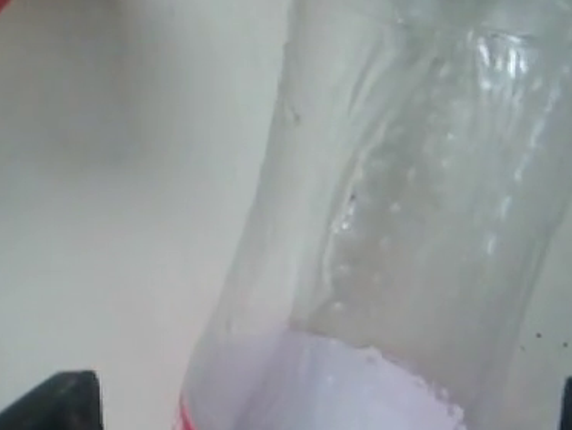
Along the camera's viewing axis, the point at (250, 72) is 6.6 inches out.
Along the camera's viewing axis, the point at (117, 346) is 7.6 inches out.
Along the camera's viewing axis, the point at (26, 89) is 7.0 inches out.
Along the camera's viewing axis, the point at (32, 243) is 7.4 inches out.
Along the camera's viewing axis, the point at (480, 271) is 6.9 inches out.
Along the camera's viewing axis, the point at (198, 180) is 7.0 inches out.
